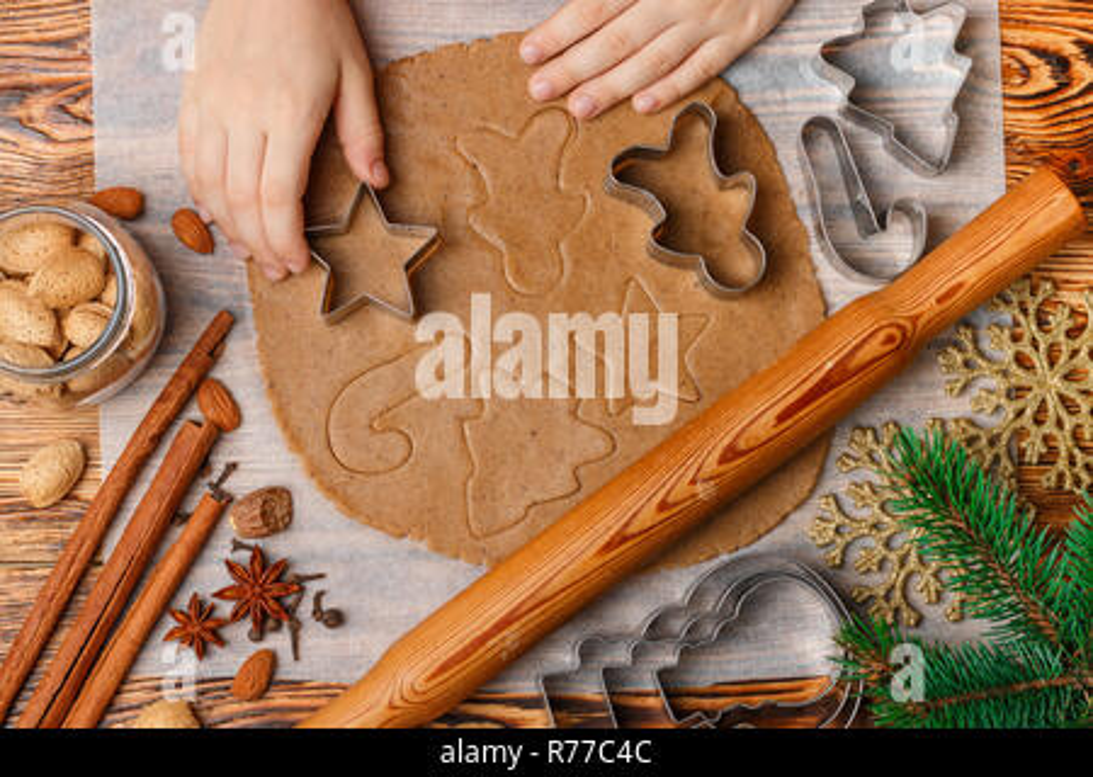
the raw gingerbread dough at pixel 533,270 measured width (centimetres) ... 25.6
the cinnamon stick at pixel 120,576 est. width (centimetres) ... 1.7
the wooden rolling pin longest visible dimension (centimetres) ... 40.2
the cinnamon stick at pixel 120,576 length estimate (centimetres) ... 15.6
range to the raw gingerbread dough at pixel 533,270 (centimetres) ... 62.2
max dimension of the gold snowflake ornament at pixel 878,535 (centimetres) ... 9.1
